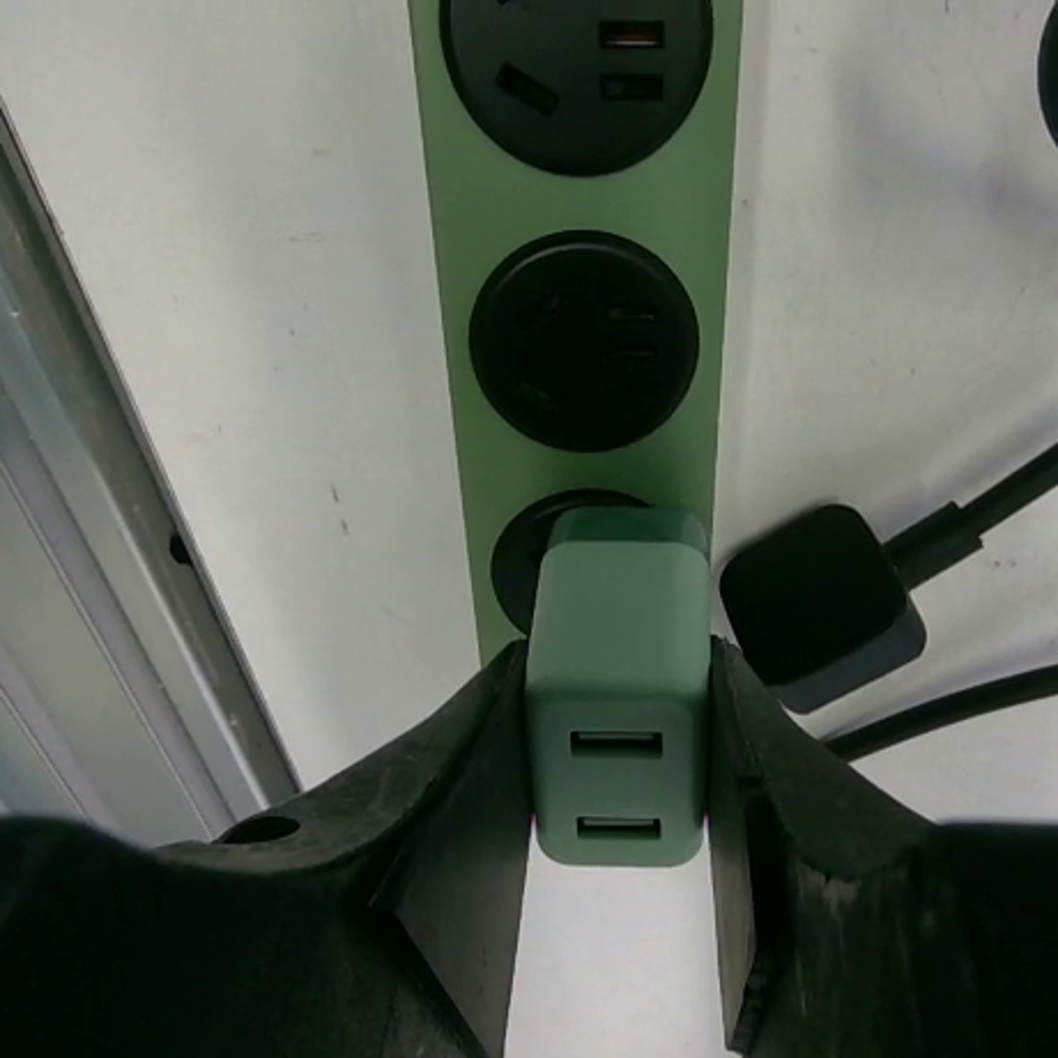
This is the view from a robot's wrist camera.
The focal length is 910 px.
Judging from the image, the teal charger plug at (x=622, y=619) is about 5.5cm long.
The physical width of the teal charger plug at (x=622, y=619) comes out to 2.4cm.
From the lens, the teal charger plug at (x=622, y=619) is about 12.8cm away.
